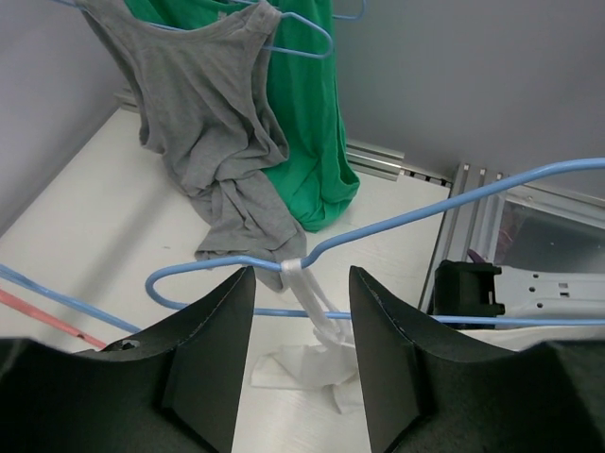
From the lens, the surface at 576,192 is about 25.3 inches away.
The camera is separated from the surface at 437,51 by 20.6 inches.
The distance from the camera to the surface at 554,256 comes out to 23.5 inches.
